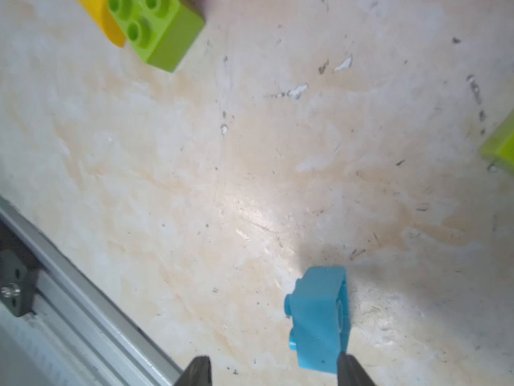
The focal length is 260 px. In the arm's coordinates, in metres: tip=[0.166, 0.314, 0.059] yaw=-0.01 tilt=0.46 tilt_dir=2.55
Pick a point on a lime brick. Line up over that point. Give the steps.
Lime brick: pixel (158, 18)
Going straight down, the gripper lands at: (292, 333)
Error right in the picture ≈ -0.070 m
Error up in the picture ≈ 0.126 m
Picture right, in the arm's axes = (cos(yaw), sin(yaw)) = (cos(-0.01), sin(-0.01)) = (1.000, -0.010)
Picture up, in the arm's axes = (-sin(yaw), cos(yaw)) = (0.010, 1.000)
Move = error right * picture right + error up * picture up = -0.070 * (1.000, -0.010) + 0.126 * (0.010, 1.000) = (-0.069, 0.127) m
Goal = tip + move = (0.166, 0.314) + (-0.069, 0.127) = (0.097, 0.441) m
Distance to move = sqrt((-0.069)^2 + 0.127^2) = 0.145 m
Already lined up (within 0.02 m)? 0.145 >= 0.02, so no
